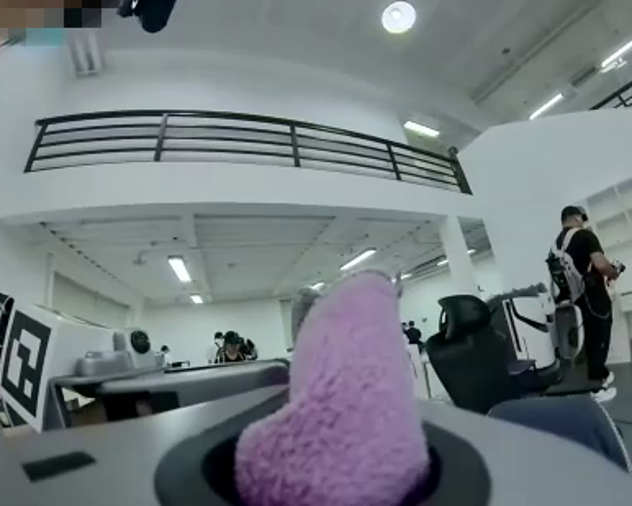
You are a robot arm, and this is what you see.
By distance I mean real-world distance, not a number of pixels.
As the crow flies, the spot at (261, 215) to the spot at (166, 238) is 4.1 ft.
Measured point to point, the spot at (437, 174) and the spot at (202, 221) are 11.1 ft apart.
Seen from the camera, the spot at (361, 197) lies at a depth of 8.4 ft.
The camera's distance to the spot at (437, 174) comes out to 11.5 ft.
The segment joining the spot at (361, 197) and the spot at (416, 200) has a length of 2.7 ft.
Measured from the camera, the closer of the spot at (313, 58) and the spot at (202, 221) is the spot at (202, 221).
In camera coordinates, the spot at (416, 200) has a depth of 9.4 ft.
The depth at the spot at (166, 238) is 9.4 ft.
